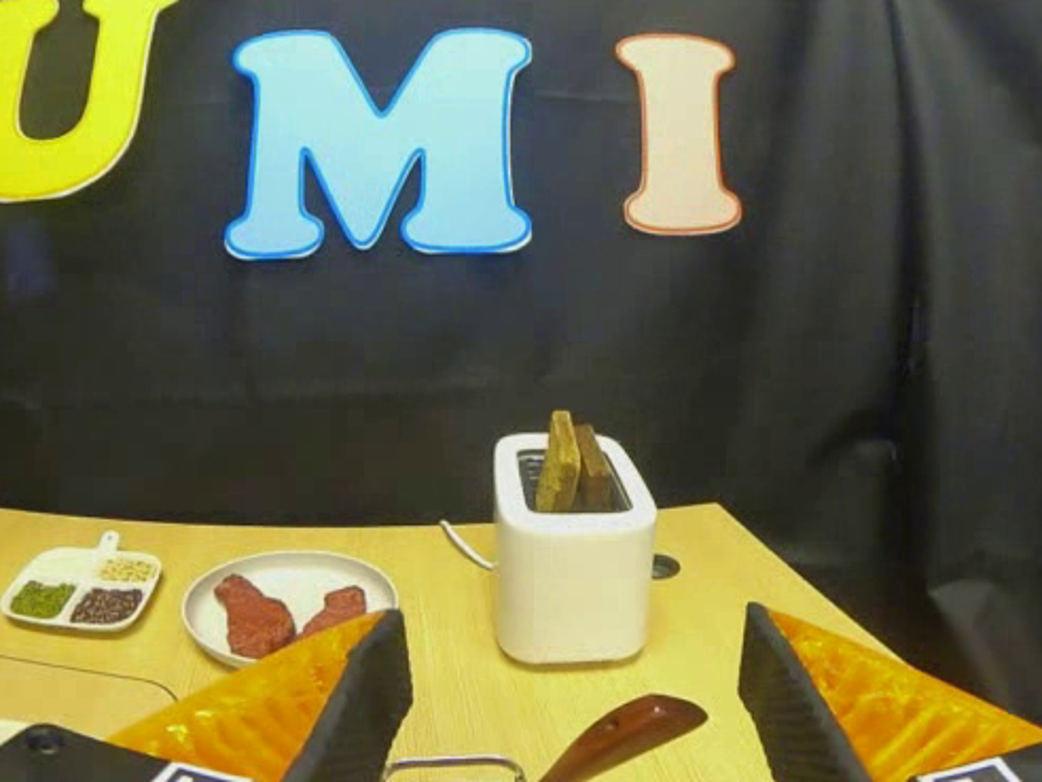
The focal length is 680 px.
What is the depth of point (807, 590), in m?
0.619
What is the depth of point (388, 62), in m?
0.747
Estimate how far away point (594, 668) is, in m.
0.507
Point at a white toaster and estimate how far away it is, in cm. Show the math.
Position in the image: (572, 575)
Edge pixels: (498, 547), (653, 547)
Span in the image = 653 - 498 = 155 px
Physical span: about 11.9 cm
Depth = focal length * physical span / span in the image = 680 * 11.9 / 155 = 52.2 cm
